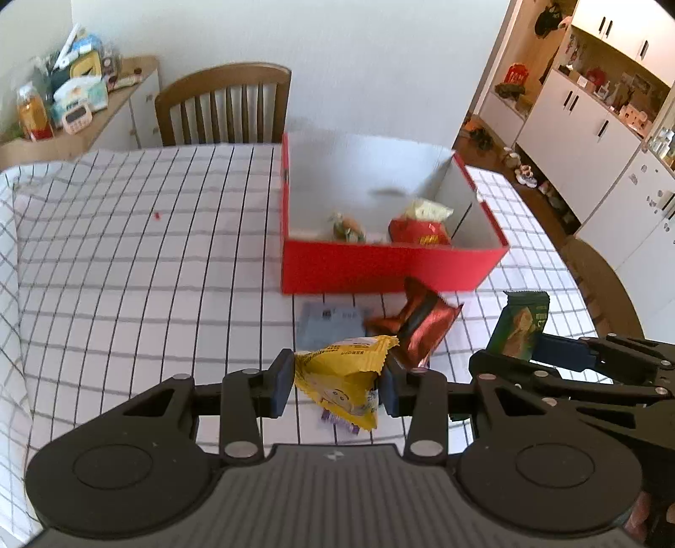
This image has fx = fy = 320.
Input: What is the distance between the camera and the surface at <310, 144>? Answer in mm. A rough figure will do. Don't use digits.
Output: four hundred thirty-five millimetres
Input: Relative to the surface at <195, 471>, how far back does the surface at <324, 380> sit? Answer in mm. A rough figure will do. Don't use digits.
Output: eighty-six millimetres
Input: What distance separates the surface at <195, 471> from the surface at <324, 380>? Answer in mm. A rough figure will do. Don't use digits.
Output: eighty-nine millimetres
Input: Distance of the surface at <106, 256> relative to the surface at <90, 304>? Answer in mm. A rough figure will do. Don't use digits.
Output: eighty-one millimetres
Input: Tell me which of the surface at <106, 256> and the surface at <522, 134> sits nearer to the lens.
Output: the surface at <106, 256>
